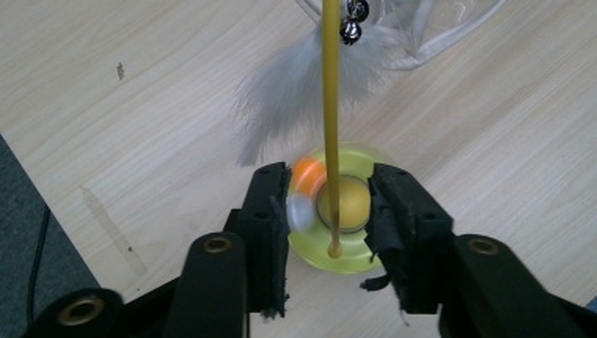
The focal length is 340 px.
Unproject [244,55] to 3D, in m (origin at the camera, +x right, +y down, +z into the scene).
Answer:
(-0.047, -0.098, 0.295)

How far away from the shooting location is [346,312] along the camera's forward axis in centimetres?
25.7

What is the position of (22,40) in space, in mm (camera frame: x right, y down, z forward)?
(-245, -114, 301)

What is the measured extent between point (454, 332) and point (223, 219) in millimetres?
222

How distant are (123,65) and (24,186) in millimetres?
855

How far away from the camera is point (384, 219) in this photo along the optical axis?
0.090m

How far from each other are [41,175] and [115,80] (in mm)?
99

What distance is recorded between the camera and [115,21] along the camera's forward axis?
0.990 ft

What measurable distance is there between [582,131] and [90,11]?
43.5cm

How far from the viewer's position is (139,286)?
0.263 m

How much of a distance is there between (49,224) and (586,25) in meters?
1.117

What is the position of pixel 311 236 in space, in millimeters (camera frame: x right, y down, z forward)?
(9, 43, 218)

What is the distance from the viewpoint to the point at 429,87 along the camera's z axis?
288mm

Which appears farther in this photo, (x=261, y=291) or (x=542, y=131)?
(x=542, y=131)

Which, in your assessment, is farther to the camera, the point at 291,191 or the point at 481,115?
the point at 481,115

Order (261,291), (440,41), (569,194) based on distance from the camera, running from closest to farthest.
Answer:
(261,291), (440,41), (569,194)

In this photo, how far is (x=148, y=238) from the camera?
0.270 m

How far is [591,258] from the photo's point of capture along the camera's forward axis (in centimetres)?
26.2

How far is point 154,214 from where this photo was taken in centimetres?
27.3

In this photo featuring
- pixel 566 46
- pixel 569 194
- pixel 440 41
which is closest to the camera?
pixel 440 41

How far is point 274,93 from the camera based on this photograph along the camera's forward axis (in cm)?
28.4

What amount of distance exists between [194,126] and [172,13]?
0.107m
